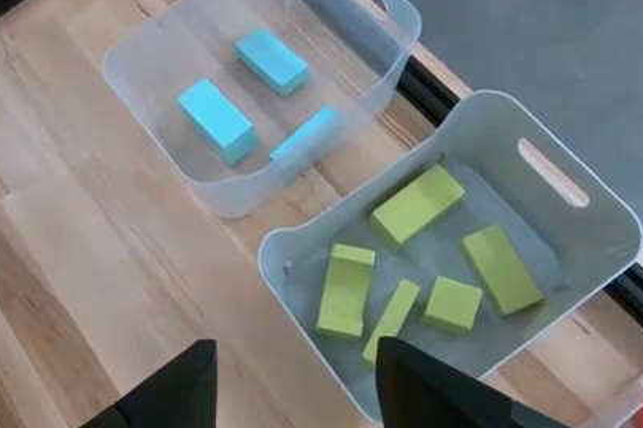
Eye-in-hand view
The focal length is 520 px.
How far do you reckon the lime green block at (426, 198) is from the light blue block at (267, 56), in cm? Roughly 17.8 centimeters in a straight line.
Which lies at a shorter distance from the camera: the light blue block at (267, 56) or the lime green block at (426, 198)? Looks like the lime green block.
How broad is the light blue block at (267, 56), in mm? roughly 33 millimeters
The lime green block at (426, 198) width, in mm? Maybe 31 millimeters.
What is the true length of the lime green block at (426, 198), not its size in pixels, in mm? 66 millimeters.
